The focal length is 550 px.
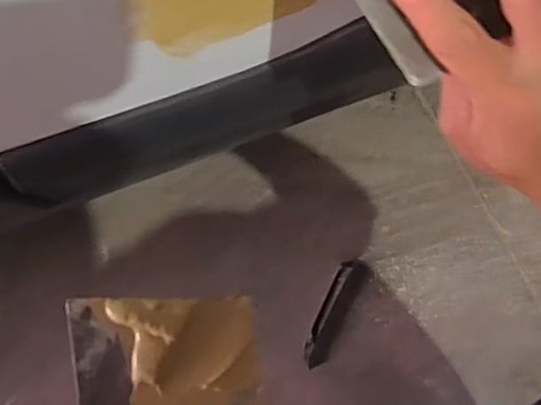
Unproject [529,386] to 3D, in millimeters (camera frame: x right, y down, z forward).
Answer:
(339, 241, 715)

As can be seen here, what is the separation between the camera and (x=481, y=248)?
2.649ft

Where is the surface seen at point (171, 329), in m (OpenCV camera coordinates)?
(-0.041, 0.053, 0.234)

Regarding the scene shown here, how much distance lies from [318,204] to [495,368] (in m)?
0.33

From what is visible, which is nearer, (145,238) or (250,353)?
(250,353)

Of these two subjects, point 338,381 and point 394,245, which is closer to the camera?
point 338,381

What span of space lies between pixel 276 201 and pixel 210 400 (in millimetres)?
594

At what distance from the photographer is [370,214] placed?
0.82 meters

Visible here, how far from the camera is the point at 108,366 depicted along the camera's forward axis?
9.15 inches

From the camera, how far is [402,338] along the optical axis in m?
0.76

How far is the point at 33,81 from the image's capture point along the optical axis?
0.939 feet

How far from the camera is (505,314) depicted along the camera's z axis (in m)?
0.75

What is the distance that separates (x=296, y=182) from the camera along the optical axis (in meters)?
0.84

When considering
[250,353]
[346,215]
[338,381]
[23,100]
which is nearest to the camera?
[250,353]

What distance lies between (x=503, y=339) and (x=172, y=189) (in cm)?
51.9

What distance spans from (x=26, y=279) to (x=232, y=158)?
1.101ft

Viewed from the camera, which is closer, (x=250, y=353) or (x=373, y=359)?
(x=250, y=353)

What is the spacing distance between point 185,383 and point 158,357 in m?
0.02

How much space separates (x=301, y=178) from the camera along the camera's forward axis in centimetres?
83.9

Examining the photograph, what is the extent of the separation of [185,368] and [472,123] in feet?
0.56

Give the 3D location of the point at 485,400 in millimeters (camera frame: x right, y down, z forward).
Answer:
(281, 258, 719)

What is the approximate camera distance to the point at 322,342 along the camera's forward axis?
0.74 meters

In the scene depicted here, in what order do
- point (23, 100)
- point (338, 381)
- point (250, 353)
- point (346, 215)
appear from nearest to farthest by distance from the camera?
point (250, 353) < point (23, 100) < point (338, 381) < point (346, 215)
